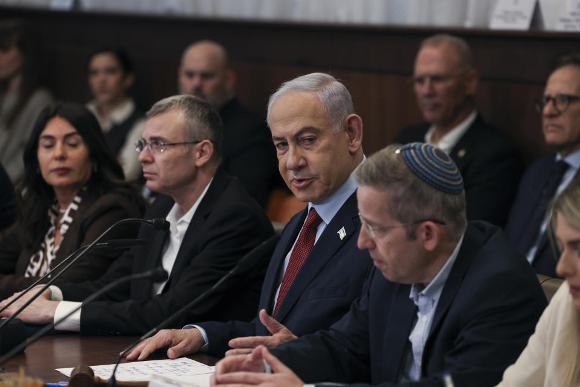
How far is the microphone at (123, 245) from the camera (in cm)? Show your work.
Opposite edges: (94, 246), (146, 243)
Physical size across the view: about 16.7 cm
Size in the image = sqrt((146 - 94)^2 + (246 - 243)^2) = 52 px
Focal length: about 1660 px
Depth = focal length * physical size / size in the image = 1660 * 16.7 / 52 = 533.1 cm
